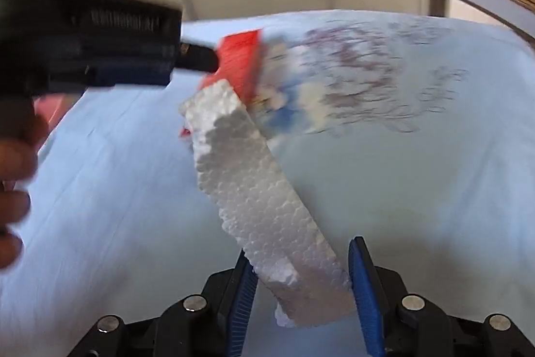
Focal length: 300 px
Question: Before I do anything, I need to know how wide the white foam chunk is. Report lengths in centimetres.
Answer: 3.1 cm.

Question: How far is the white foam chunk from where the picture was taken?
A: 3.2 cm
B: 6.0 cm
C: 11.2 cm
Answer: C

